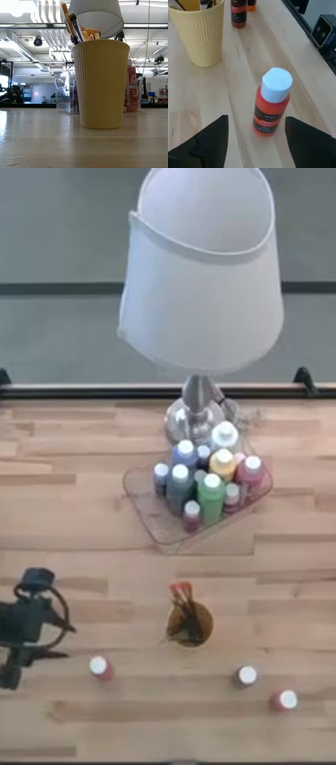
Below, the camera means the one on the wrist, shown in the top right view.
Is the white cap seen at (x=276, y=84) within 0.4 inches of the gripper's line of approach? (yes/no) No.
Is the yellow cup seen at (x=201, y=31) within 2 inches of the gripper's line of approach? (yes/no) No.
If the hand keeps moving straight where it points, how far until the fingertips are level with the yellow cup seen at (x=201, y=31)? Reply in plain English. That'd be 6 inches.
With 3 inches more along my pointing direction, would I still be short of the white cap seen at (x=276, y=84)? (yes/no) No.
